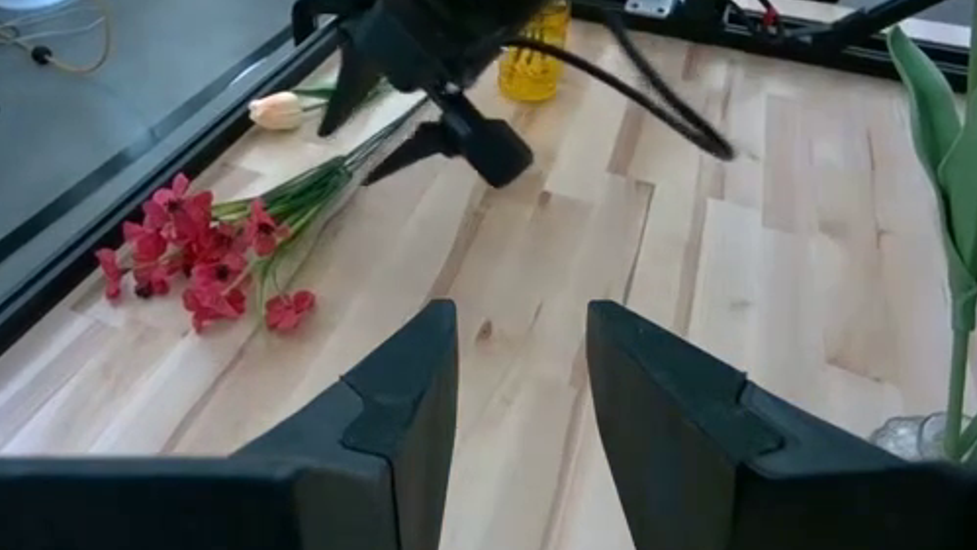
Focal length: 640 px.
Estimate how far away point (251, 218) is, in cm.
40.3
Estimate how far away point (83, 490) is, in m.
0.035
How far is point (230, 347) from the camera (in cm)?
40.3
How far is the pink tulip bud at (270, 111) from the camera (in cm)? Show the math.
True span ≈ 4.3 cm
Edge pixels: (251, 111), (302, 111)
Span in pixels = 302 − 251 = 51 px
Distance = focal length × true span ÷ span in pixels = 640 × 4.3 ÷ 51 = 54.0 cm
